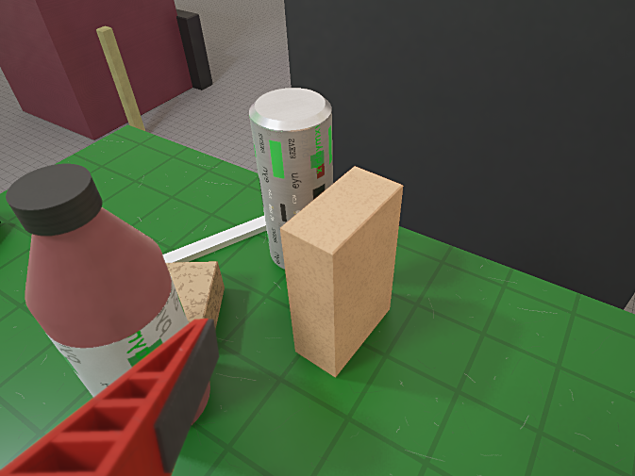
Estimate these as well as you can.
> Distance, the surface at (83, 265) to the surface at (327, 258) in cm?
10.6
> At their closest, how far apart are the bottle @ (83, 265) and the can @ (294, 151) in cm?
9.5
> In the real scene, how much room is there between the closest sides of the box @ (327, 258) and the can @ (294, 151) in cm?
3.1
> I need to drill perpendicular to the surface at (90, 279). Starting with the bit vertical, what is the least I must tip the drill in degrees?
63
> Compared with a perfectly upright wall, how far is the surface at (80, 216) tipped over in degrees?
0
